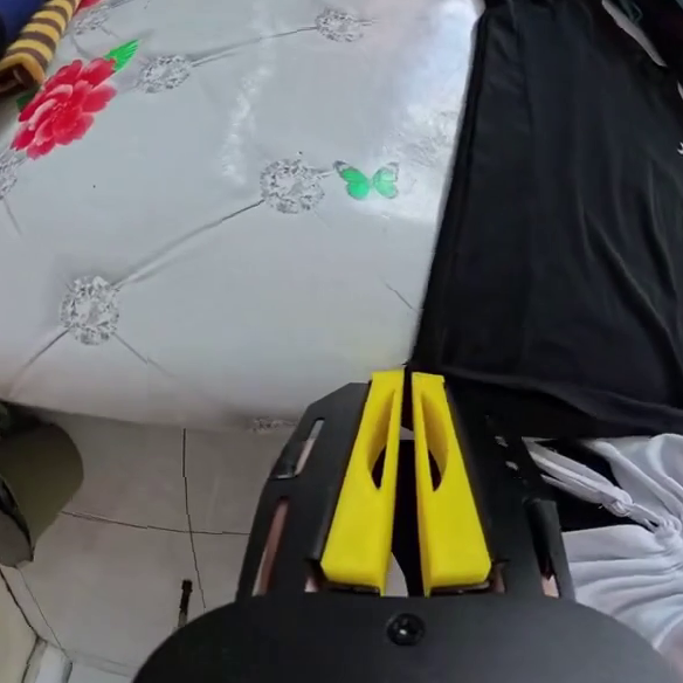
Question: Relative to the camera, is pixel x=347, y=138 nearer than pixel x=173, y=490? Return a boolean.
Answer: true

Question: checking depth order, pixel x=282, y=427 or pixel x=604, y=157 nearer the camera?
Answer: pixel x=282, y=427

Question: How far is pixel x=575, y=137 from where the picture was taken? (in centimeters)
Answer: 19.2 cm

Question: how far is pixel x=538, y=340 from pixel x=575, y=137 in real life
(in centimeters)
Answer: 18.1 cm

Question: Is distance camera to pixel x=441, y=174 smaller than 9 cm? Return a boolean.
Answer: false

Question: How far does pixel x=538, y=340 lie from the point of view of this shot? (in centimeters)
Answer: 17.7 cm

